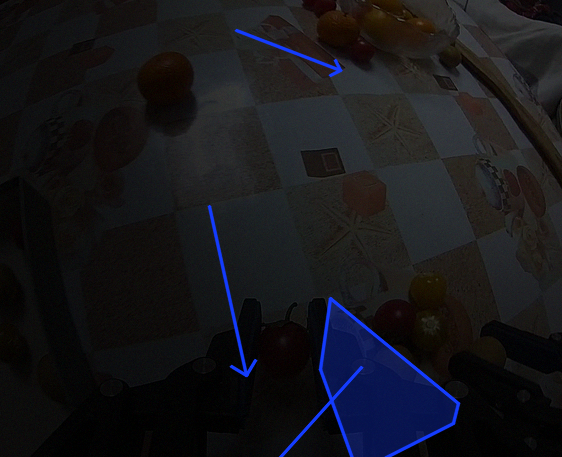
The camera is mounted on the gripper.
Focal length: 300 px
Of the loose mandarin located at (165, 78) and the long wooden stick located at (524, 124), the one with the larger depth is the long wooden stick.
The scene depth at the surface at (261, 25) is 0.229 m.
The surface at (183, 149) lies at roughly 0.178 m from the camera.
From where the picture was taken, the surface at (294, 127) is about 0.194 m away.
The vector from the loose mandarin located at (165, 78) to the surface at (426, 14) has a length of 0.290 m.
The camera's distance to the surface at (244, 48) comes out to 0.216 m.
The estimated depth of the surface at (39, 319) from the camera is 0.102 m.
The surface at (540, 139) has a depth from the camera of 0.231 m.
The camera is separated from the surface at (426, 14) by 0.250 m.
